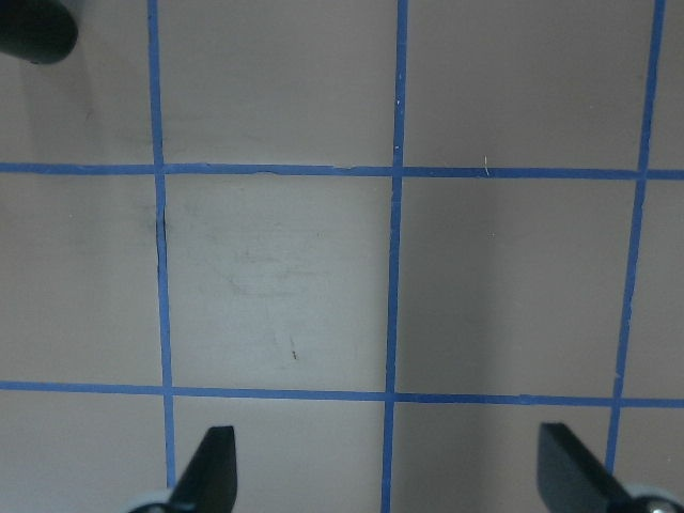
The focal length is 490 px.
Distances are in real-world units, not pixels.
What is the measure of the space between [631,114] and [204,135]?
1.375ft

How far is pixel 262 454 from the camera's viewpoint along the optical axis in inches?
21.48

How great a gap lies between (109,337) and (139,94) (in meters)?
0.256

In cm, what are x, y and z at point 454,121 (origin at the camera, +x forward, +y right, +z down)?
(48.5, 10.6, -13.2)

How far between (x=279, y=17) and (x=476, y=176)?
246 millimetres

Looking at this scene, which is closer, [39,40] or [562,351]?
[39,40]

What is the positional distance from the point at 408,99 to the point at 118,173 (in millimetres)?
302

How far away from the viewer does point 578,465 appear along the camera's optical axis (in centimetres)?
12.0

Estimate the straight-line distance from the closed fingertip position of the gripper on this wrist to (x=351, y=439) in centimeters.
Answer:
40.5

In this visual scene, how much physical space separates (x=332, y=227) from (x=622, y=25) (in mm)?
337

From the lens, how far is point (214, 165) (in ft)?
1.637

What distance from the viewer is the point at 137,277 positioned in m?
0.519

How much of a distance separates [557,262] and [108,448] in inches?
20.69

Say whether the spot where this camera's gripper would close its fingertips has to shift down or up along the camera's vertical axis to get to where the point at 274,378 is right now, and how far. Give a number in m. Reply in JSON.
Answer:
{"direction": "down", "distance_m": 0.074}

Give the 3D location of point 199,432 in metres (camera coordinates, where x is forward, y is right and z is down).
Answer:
(0.544, -0.162, 0.195)

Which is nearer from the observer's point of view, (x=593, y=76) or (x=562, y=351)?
(x=593, y=76)

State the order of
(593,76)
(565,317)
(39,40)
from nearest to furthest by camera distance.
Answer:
(39,40), (593,76), (565,317)

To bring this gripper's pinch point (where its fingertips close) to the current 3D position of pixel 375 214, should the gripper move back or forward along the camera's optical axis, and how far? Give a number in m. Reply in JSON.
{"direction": "forward", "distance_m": 0.341}

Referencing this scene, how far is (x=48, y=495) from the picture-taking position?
1.844 ft

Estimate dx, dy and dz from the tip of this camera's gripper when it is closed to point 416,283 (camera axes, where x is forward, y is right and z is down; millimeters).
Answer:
(350, 60, -29)

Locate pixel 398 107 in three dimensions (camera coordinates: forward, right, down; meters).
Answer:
(0.485, 0.050, -0.145)

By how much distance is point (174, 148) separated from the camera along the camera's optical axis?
1.633ft

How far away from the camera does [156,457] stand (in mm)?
550

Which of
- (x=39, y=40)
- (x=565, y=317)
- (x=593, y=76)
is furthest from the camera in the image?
(x=565, y=317)

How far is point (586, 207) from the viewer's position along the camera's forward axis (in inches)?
19.44

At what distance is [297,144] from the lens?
493mm
